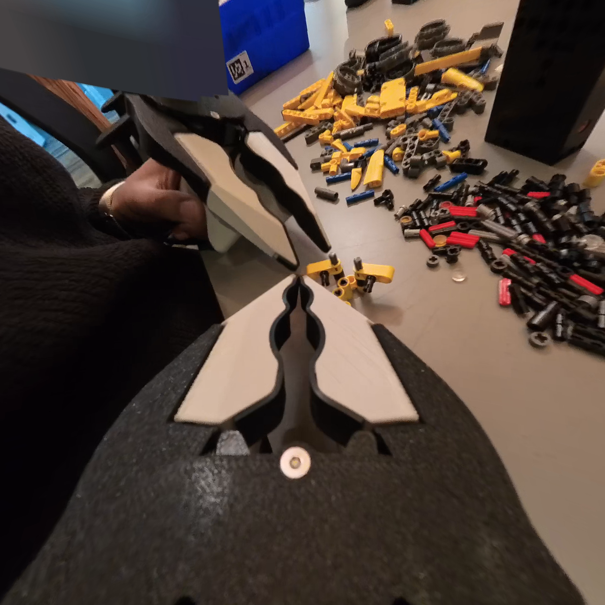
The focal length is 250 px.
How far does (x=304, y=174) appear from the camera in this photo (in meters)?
0.265

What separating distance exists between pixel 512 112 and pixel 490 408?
7.84 inches

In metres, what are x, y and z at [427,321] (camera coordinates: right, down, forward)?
(0.073, 0.011, 0.147)

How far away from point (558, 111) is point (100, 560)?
26.9cm

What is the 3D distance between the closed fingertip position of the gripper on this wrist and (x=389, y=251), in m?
0.072

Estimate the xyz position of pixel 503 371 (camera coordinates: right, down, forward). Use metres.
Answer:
(0.097, 0.034, 0.123)

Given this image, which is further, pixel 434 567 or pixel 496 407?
pixel 496 407

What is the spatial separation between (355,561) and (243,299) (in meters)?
0.177

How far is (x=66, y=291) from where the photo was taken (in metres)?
0.127

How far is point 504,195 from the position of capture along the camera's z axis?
16.6cm

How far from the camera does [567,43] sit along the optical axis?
136 mm

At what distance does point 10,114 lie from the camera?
2367 mm

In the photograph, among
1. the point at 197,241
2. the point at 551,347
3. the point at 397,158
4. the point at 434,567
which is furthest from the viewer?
the point at 197,241

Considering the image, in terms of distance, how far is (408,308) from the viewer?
0.509ft

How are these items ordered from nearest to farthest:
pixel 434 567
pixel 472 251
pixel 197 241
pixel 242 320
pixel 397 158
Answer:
pixel 434 567 < pixel 242 320 < pixel 472 251 < pixel 397 158 < pixel 197 241

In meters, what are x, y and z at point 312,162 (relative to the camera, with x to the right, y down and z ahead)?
(0.010, -0.142, 0.256)

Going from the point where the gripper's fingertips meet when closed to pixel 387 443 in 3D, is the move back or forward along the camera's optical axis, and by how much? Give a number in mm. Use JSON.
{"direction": "back", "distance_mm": 93}

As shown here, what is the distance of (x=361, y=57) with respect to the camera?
0.345 meters

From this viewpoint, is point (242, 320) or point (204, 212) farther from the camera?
point (204, 212)

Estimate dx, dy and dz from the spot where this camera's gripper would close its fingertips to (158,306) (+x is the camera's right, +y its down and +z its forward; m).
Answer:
(-0.110, 0.017, 0.040)

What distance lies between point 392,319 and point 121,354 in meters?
0.171

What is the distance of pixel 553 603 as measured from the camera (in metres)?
0.039

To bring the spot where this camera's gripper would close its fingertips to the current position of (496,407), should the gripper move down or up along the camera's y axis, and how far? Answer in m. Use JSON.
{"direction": "down", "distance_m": 0.063}

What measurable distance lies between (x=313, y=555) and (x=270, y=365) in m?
0.045

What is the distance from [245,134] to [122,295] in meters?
0.142

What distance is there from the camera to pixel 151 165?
19.8cm

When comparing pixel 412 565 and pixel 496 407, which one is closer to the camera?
pixel 412 565
